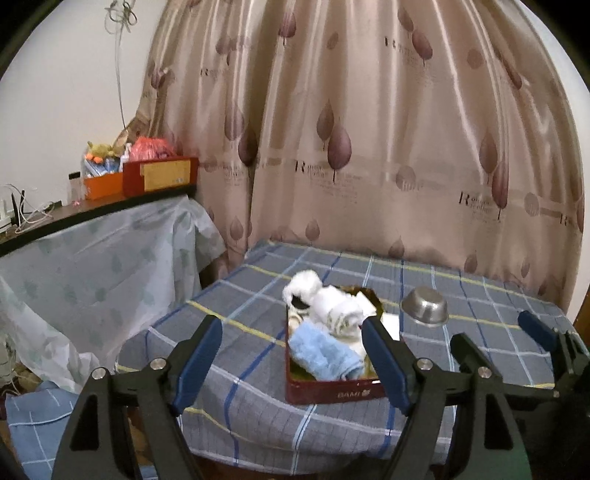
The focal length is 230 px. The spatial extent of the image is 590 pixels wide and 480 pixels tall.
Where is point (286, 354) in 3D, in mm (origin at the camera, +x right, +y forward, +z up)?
(-6, 274, -129)

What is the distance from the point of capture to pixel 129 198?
62.0cm

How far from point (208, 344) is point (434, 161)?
0.71 m

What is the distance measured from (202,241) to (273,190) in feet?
1.38

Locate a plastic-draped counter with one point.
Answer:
(92,258)

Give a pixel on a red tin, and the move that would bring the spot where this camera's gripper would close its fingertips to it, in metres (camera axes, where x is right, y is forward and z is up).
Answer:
[332,393], offset (0.051, 0.106, -0.134)

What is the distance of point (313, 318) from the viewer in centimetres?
35.3

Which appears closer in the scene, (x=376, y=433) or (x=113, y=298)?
(x=376, y=433)

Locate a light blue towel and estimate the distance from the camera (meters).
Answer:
[324,355], 0.281 meters

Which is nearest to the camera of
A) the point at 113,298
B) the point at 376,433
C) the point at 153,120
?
the point at 376,433

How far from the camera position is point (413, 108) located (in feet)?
1.61

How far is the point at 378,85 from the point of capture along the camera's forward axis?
0.50m

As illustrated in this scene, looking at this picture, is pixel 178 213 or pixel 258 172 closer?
pixel 258 172

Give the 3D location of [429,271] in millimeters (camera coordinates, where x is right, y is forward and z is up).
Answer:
(429, 610, -53)

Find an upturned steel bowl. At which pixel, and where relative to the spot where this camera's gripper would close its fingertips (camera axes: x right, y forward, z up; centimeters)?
(424, 306), offset (28.1, 27.9, -7.3)

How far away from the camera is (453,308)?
44.6 centimetres

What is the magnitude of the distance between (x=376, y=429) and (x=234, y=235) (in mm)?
714

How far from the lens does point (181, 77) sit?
716mm

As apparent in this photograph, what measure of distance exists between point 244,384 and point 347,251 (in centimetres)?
57.0

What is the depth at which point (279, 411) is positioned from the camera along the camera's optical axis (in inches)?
9.17

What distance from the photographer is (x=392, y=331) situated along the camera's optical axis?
0.28m
